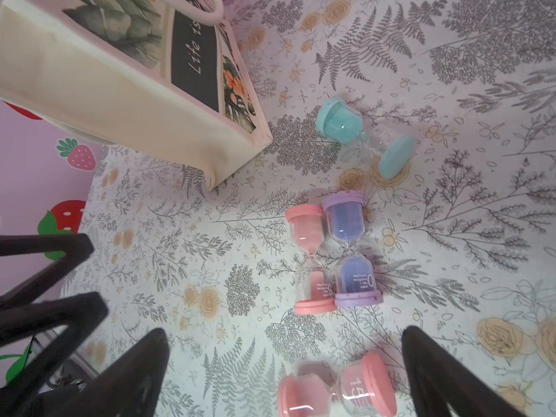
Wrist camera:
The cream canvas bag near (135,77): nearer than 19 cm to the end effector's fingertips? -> no
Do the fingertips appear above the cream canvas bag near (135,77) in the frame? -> no
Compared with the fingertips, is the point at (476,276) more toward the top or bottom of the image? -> top
